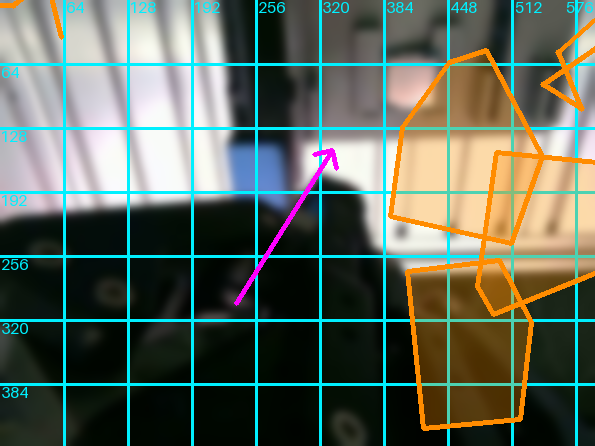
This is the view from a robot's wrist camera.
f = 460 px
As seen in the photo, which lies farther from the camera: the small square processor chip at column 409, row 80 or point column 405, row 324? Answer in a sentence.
Of the small square processor chip at column 409, row 80 and point column 405, row 324, the camera is farther from the small square processor chip at column 409, row 80.
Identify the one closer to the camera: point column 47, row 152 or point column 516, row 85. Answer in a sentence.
The nearer to the camera, of point column 47, row 152 and point column 516, row 85, is point column 516, row 85.
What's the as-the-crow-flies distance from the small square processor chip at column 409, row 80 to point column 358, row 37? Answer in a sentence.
The small square processor chip at column 409, row 80 and point column 358, row 37 are 43 millimeters apart.
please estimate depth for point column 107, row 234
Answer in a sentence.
The camera sees point column 107, row 234 at a depth of 82 millimeters.
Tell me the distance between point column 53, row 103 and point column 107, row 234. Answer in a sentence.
Point column 53, row 103 and point column 107, row 234 are 295 millimeters apart.
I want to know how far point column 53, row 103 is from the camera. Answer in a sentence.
The distance from the camera to point column 53, row 103 is 328 millimeters.
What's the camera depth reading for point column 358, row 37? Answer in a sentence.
Seen from the camera, point column 358, row 37 lies at a depth of 278 millimeters.
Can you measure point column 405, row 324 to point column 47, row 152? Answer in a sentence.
The actual distance between point column 405, row 324 and point column 47, row 152 is close to 337 millimeters.
